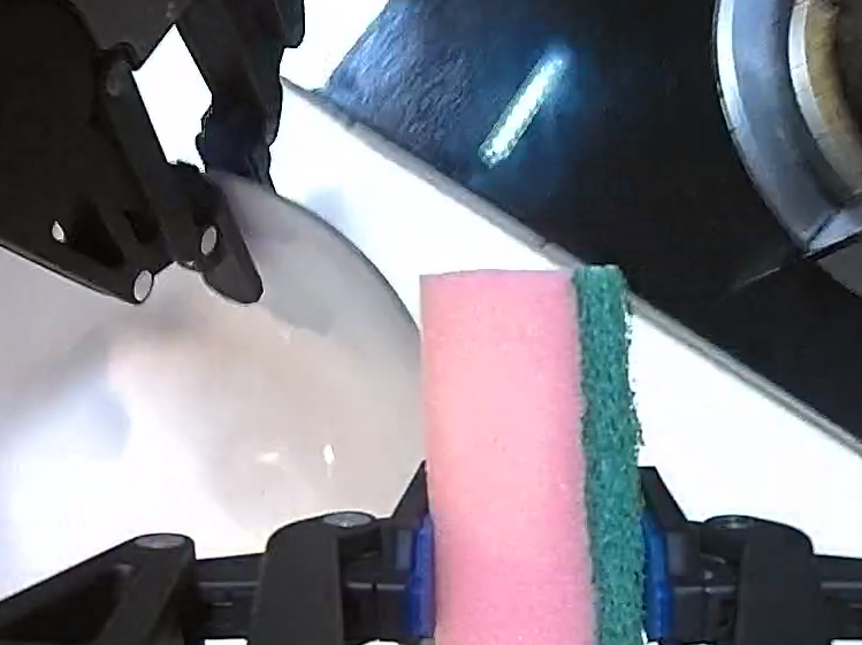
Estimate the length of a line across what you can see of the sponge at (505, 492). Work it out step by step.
Real size ≈ 2.9 cm
Edges: (428, 496), (641, 487)
Size in pixels = sqrt((641 - 428)^2 + (496 - 487)^2) = 213 px
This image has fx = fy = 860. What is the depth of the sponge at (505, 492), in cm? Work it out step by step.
Distance = focal length * real size / size in pixels = 860 * 2.9 / 213 = 11.7 cm
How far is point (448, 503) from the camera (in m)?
0.113
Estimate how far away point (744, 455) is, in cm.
29.3
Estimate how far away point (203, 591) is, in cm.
8.5
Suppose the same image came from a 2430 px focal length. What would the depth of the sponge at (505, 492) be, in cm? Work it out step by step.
Distance = focal length * real size / size in pixels = 2430 * 2.9 / 213 = 33.1 cm
